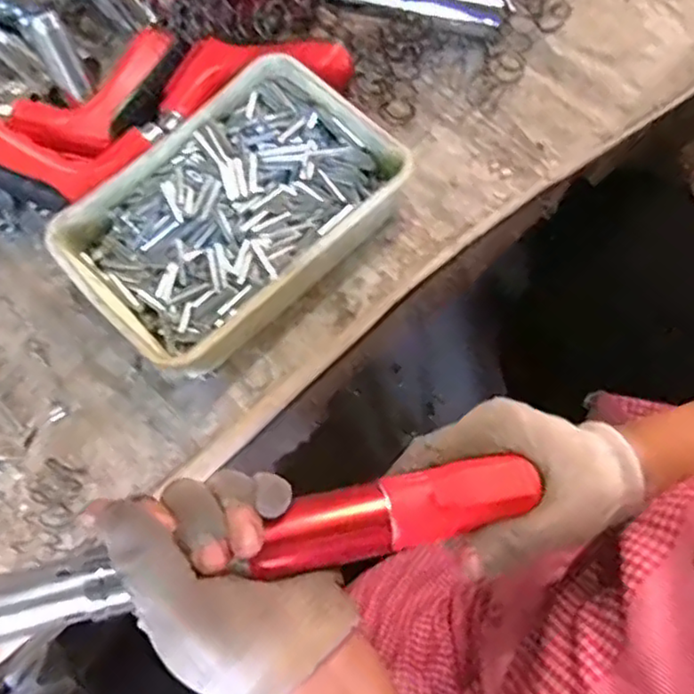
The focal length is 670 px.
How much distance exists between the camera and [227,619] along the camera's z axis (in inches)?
9.92

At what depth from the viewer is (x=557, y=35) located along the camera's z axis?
47.9 centimetres

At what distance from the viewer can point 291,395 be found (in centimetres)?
39.5

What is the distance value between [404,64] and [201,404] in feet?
0.908

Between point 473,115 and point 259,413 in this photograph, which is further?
point 473,115

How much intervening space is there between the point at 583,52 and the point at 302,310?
0.272 m

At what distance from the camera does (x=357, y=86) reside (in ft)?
1.528

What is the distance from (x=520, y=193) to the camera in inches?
16.93

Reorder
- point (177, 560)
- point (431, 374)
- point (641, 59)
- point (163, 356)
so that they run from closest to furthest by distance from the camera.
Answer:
point (177, 560) → point (163, 356) → point (641, 59) → point (431, 374)

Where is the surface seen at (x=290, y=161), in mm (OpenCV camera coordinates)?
(-36, -119, 426)

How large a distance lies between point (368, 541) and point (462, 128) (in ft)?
0.980

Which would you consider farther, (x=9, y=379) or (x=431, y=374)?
(x=431, y=374)

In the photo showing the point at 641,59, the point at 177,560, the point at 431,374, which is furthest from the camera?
the point at 431,374

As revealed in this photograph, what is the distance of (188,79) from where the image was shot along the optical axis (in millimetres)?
460

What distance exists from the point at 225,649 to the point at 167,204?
27.0 cm

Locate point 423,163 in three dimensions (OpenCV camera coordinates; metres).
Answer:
(0.051, -0.123, 0.447)

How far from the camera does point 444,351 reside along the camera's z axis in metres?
0.942

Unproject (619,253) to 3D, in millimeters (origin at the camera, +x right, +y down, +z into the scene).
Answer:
(291, -100, 709)

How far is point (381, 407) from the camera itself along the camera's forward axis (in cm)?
96.5

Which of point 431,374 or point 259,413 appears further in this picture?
point 431,374

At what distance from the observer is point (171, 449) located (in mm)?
393

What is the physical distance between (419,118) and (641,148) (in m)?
0.284

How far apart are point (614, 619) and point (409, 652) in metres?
0.241
